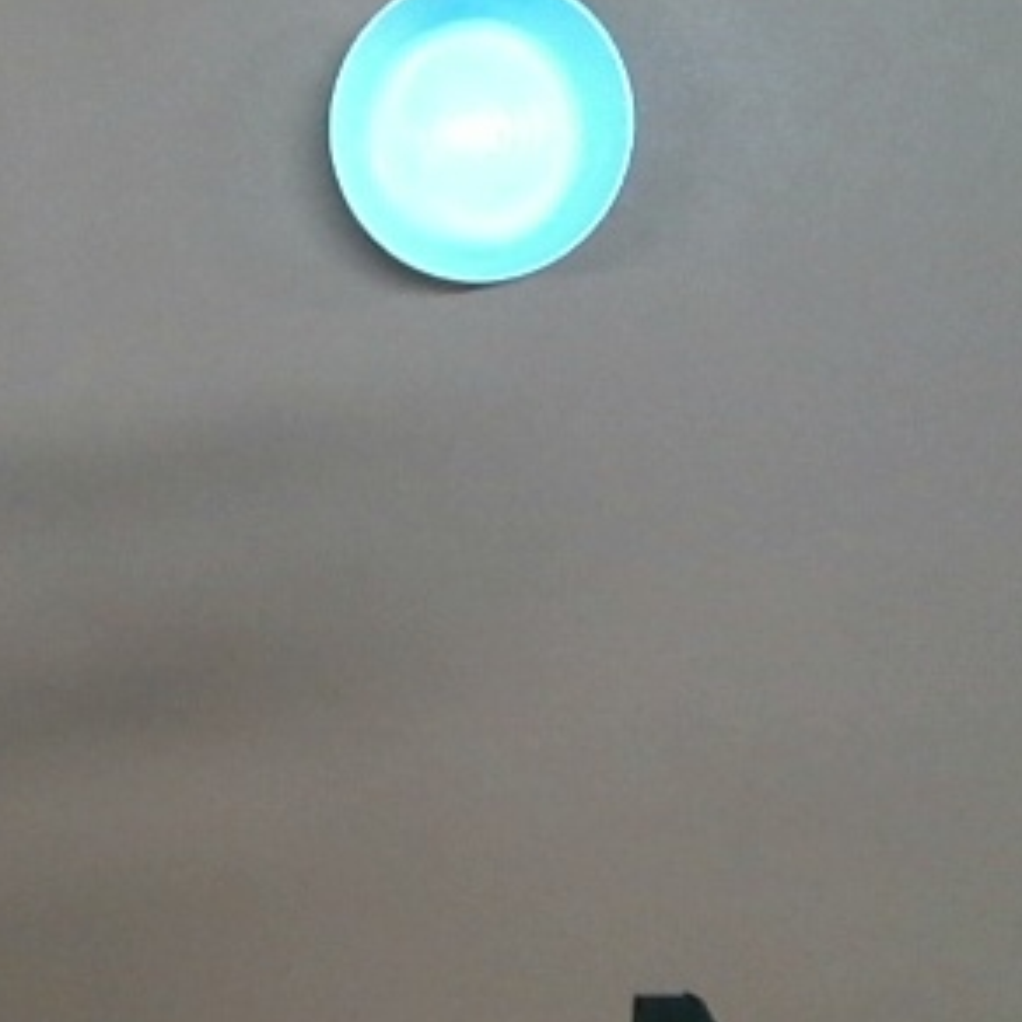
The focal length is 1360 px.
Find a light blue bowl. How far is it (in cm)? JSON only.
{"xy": [481, 99], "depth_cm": 56.2}
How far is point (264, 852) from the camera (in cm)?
64.2
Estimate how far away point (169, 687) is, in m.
0.627
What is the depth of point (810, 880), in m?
0.634
